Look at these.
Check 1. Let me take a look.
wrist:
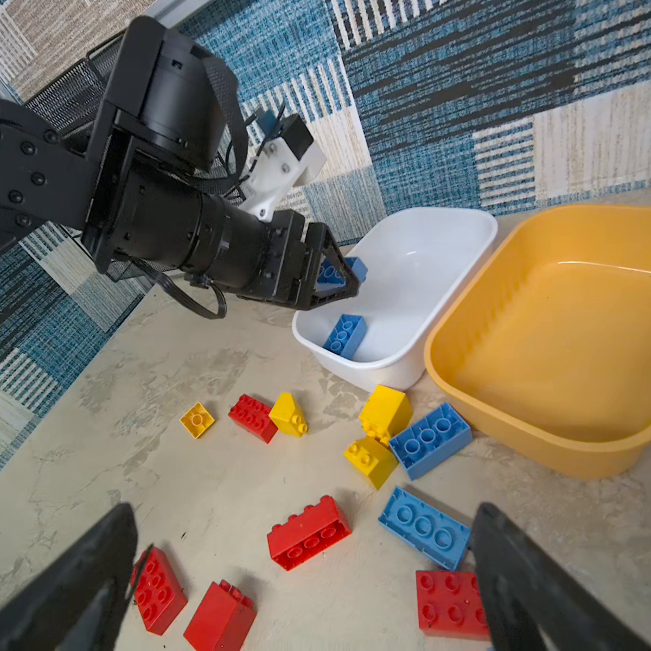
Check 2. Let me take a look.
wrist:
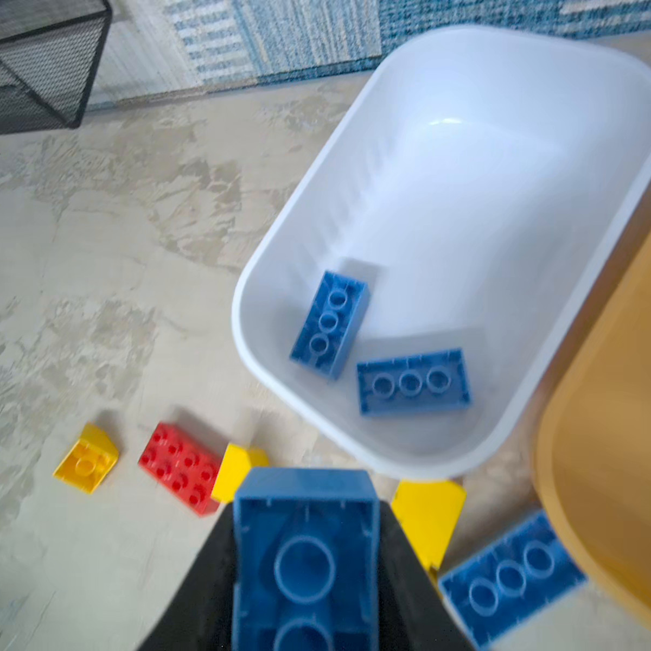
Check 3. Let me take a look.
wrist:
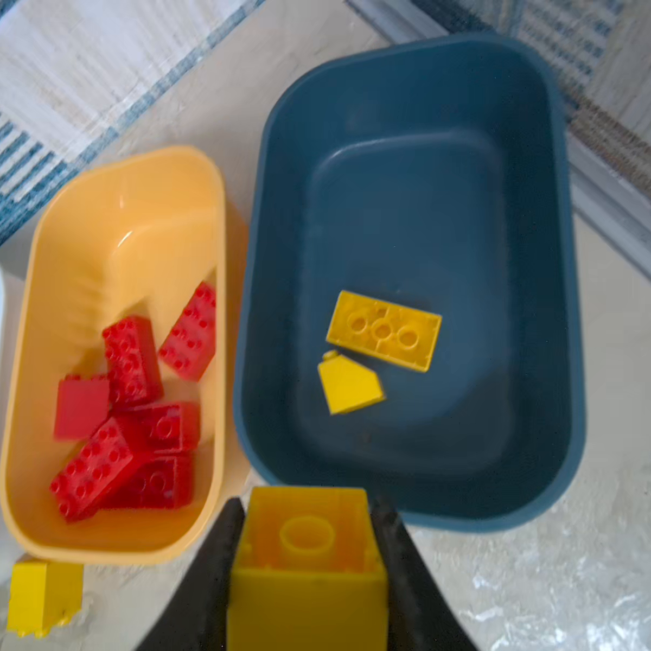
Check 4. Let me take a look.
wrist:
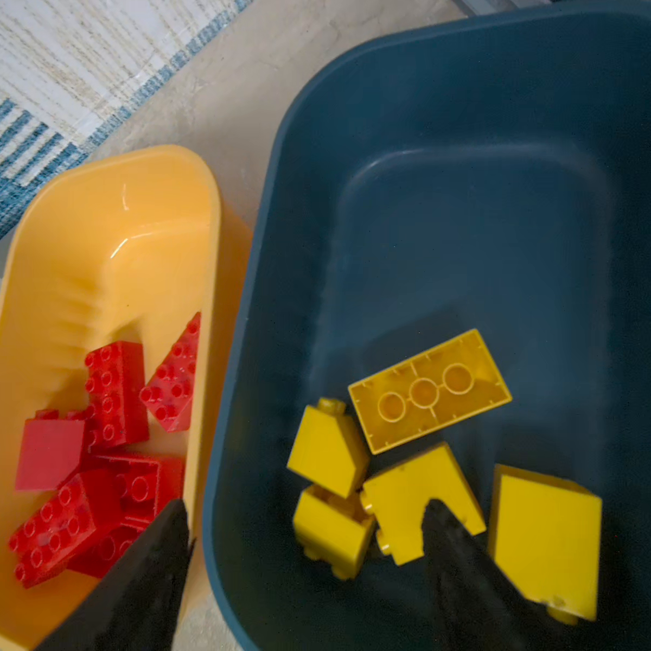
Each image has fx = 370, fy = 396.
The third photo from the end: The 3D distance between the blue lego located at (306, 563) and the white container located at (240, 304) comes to 16.1 cm.
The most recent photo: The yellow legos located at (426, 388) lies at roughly 16.8 cm from the camera.
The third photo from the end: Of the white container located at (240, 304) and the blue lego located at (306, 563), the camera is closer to the blue lego.
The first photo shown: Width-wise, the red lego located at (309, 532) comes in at 4.1 cm.
